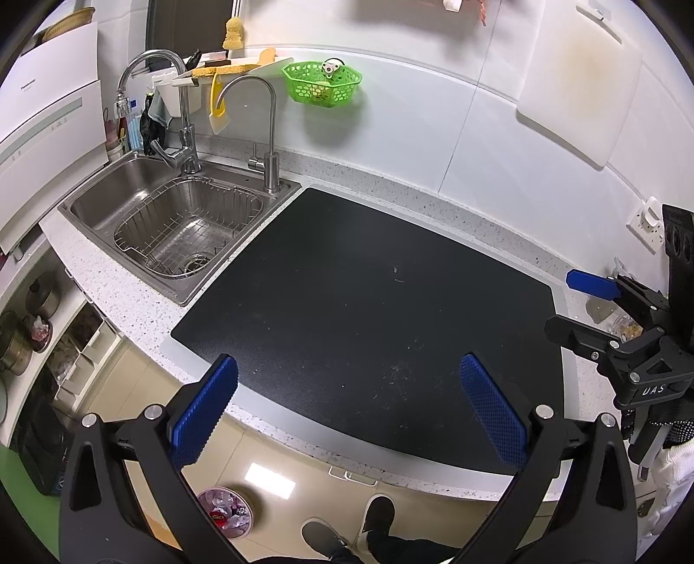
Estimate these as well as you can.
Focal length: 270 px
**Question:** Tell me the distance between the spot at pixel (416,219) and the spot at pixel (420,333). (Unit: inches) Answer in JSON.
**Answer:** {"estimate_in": 11.8}

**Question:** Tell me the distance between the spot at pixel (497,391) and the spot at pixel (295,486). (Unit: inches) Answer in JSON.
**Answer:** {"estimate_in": 42.8}

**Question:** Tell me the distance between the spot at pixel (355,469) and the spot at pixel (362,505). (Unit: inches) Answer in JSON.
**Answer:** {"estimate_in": 33.8}

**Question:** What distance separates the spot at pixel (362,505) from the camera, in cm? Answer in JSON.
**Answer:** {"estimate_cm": 77.9}

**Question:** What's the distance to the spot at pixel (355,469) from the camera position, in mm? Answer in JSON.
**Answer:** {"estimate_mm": 251}

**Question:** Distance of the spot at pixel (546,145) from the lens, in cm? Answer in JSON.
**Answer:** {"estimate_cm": 37.1}

